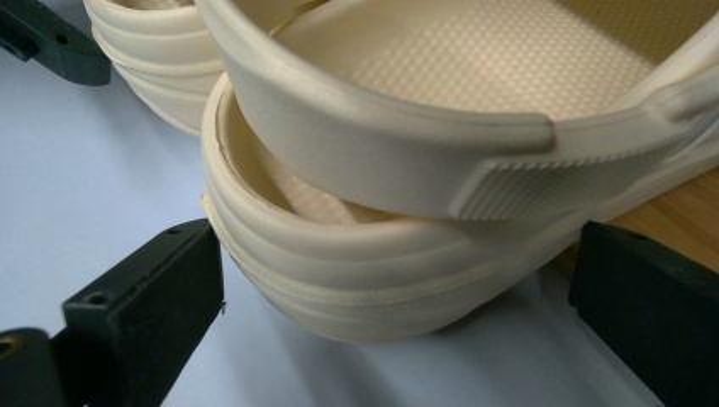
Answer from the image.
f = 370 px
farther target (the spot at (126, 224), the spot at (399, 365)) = The spot at (126, 224).
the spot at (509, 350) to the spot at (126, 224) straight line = 15 cm.
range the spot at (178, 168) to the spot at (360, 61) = 9 cm.
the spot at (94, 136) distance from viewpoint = 17 cm.
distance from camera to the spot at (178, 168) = 16 cm.
